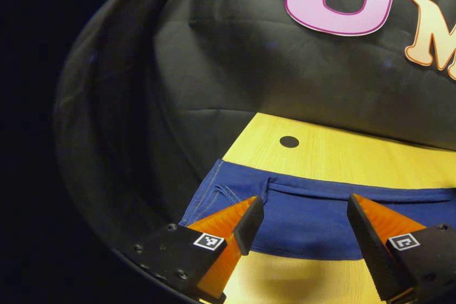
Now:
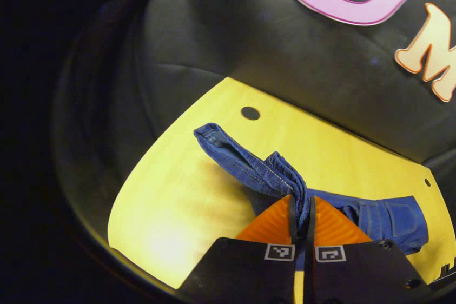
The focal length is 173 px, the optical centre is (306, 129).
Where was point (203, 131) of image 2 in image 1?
moved
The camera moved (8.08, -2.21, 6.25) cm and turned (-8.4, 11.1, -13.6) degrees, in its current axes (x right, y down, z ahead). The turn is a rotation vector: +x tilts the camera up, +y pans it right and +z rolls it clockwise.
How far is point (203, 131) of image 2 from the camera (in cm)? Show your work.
In image 1: it moved, so can't triangulate
Depth by eye ≈ 17.8 cm
